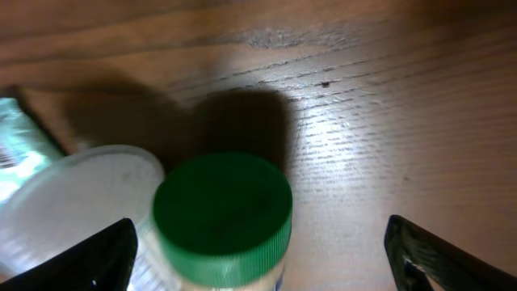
### Suppose a calibration error shifted a marker from the green cap at (x=223, y=202) to the green packet at (x=29, y=149). In which direction is the shift, right or left?
Left.

### Counting objects from the left edge of the photo, would the green cap at (x=223, y=202) be counted before the green packet at (x=29, y=149)?
No.

